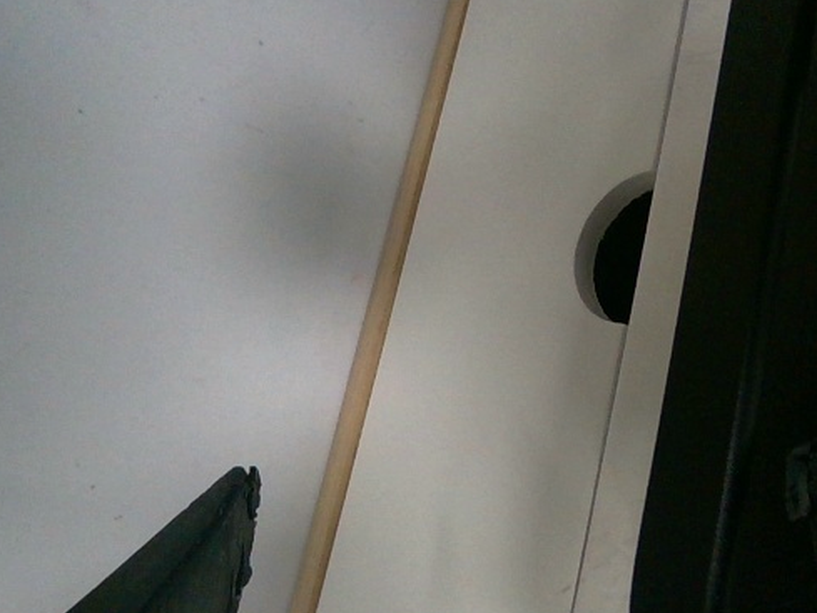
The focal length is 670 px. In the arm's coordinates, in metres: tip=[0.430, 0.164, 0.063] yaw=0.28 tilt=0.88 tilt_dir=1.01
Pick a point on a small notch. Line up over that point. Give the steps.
Small notch: pixel (622, 256)
Where the gripper would land: (156, 394)
Offset right in the picture ≈ 0.075 m
Offset up in the picture ≈ 0.042 m
Picture right, in the arm's axes = (cos(yaw), sin(yaw)) = (cos(0.28), sin(0.28)) = (0.961, 0.276)
Picture up, in the arm's axes = (-sin(yaw), cos(yaw)) = (-0.276, 0.961)
Move = offset right · picture right + offset up · picture up = 0.075 · (0.961, 0.276) + 0.042 · (-0.276, 0.961) = (0.060, 0.061) m
New position = tip + move = (0.430, 0.164) + (0.060, 0.061) = (0.490, 0.225) m
Length of the move = √(0.060² + 0.061²) = 0.086 m
Lined up to begin with (within 0.02 m)? 0.086 ≥ 0.02, so no
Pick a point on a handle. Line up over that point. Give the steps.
Handle: pixel (764, 333)
Where the gripper would land: (156, 394)
Offset right in the picture ≈ 0.027 m
Offset up in the picture ≈ 0.021 m
Picture right, in the arm's axes = (cos(yaw), sin(yaw)) = (cos(0.28), sin(0.28)) = (0.961, 0.276)
Picture up, in the arm's axes = (-sin(yaw), cos(yaw)) = (-0.276, 0.961)
Move = offset right · picture right + offset up · picture up = 0.027 · (0.961, 0.276) + 0.021 · (-0.276, 0.961) = (0.020, 0.028) m
New position = tip + move = (0.430, 0.164) + (0.020, 0.028) = (0.450, 0.192) m
Length of the move = √(0.020² + 0.028²) = 0.034 m
Lined up to begin with (within 0.02 m)? 0.034 ≥ 0.02, so no
